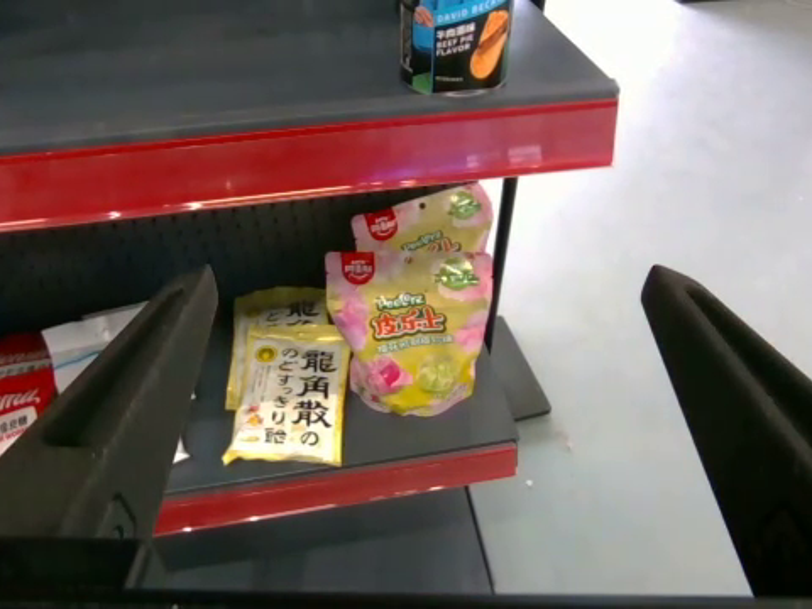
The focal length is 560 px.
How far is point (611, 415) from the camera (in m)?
1.28
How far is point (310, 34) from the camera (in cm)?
41.5
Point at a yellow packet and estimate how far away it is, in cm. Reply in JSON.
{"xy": [290, 415], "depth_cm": 65.2}
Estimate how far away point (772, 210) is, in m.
1.74
